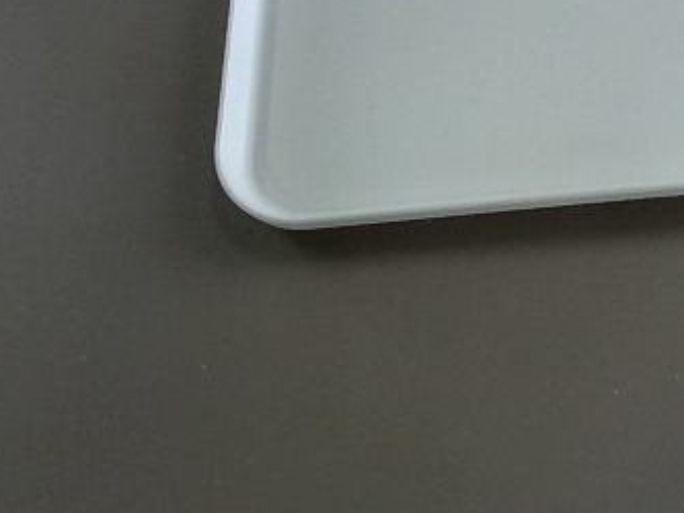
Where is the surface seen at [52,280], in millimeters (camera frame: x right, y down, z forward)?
(-105, 8, 361)

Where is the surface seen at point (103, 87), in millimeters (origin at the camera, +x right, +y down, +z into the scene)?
(-95, -68, 392)

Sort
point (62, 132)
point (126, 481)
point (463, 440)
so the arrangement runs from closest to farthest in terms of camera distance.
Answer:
point (463, 440), point (126, 481), point (62, 132)

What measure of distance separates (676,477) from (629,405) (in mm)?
25

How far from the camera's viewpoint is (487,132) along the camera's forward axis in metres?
0.335

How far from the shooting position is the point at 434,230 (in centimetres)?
32.6

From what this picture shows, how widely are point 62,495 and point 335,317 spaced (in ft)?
0.347

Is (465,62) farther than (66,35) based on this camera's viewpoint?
No

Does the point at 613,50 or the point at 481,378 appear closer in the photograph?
the point at 481,378

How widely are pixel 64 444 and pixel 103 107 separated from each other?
134 millimetres

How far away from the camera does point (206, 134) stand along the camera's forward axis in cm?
36.9

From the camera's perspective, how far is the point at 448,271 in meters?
0.319

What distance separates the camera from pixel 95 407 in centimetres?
33.5

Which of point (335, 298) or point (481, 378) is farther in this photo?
point (335, 298)

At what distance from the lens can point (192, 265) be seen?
0.347 meters

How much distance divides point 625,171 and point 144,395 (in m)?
0.180

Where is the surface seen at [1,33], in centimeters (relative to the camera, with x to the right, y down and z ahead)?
(-14.3, -9.5, 41.9)

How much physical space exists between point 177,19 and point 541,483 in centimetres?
23.7

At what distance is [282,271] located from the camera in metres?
0.336

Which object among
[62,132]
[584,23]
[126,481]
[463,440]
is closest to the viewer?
[463,440]

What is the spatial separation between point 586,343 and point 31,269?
20.4 cm

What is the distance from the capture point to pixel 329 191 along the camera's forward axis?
342 mm

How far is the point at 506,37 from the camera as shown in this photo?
1.143ft
